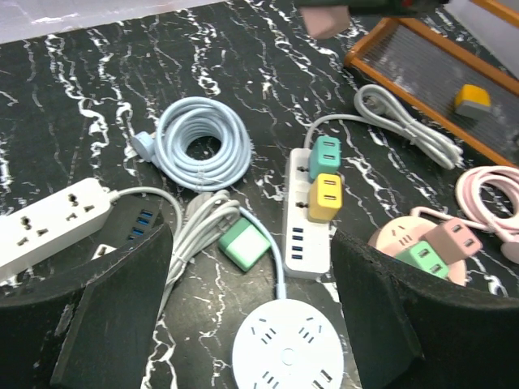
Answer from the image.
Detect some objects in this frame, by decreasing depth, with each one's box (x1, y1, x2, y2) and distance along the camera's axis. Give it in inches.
1. wooden framed tray: [344, 18, 519, 166], 21.3 in
2. yellow cube adapter: [455, 84, 491, 120], 18.8 in
3. coiled white cable: [303, 84, 462, 169], 18.5 in
4. coiled pink cable: [410, 166, 519, 242], 17.1 in
5. coiled light blue cable: [119, 97, 286, 299], 14.7 in
6. round pink power strip: [368, 216, 466, 286], 14.7 in
7. teal cube adapter: [309, 135, 341, 182], 13.9 in
8. white power strip: [282, 148, 331, 279], 13.8 in
9. green cube adapter: [218, 218, 271, 271], 13.7 in
10. yellow cube adapter: [308, 173, 342, 223], 13.0 in
11. white power strip: [0, 178, 111, 281], 12.5 in
12. green cube adapter: [395, 241, 448, 279], 12.4 in
13. round white power strip: [232, 299, 344, 389], 12.0 in

